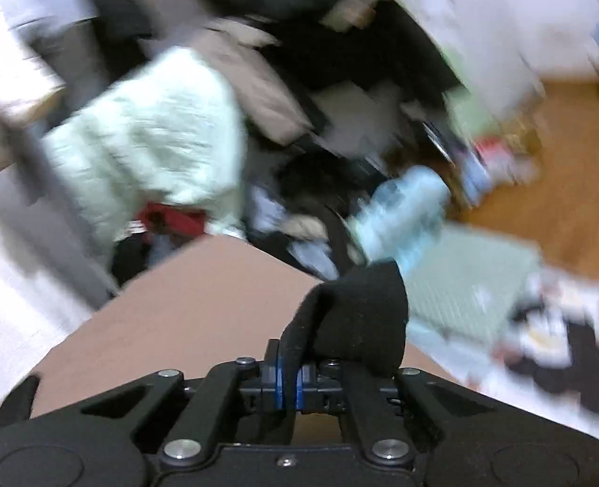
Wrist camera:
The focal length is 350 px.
Which has more distance from the camera: the surface at (123,79) or the surface at (498,183)?
Answer:
From the camera's viewpoint, the farther of the surface at (498,183) and the surface at (123,79) is the surface at (498,183).
depth from camera for the surface at (57,342)
Answer:
The surface at (57,342) lies at roughly 26.5 inches from the camera.
how much further back is the surface at (66,104) compared to the surface at (248,380)
Answer:
The distance from the camera to the surface at (66,104) exceeds that to the surface at (248,380) by 24.8 inches.
Which one is closer up, the surface at (394,112) or the surface at (262,41)?
Answer:
Between the surface at (394,112) and the surface at (262,41), the one that comes first in depth is the surface at (262,41).
